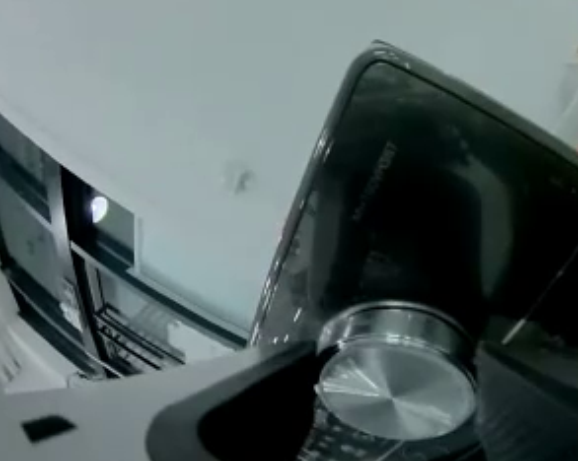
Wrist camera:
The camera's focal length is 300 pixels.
The image puts the spot at (x=217, y=318) at a depth of 2.062 meters.
The estimated depth of the spot at (x=210, y=162) from the camera is 1.051 meters.
Seen from the camera, the spot at (x=196, y=217) lies at a depth of 1.199 meters.
